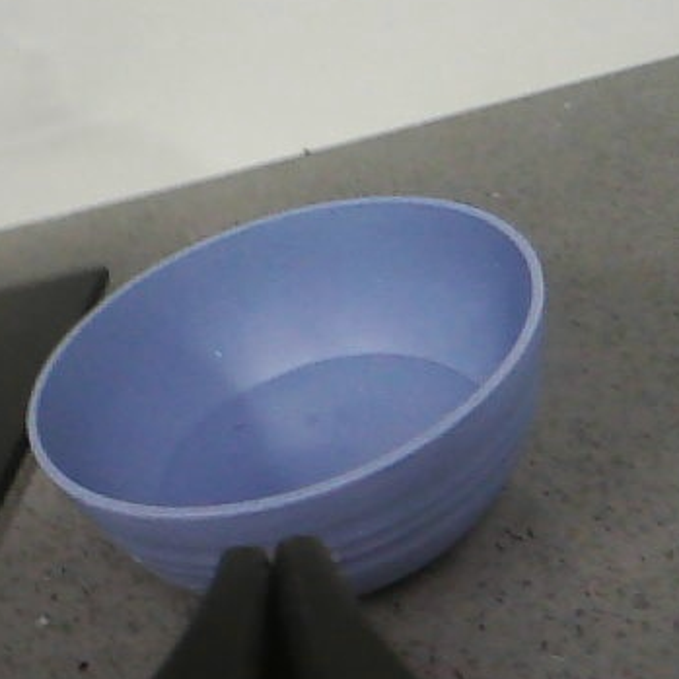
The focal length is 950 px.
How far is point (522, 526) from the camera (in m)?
0.279
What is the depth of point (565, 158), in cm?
45.6
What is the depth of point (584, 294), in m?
0.363
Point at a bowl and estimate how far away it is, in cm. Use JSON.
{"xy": [318, 374], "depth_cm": 34.3}
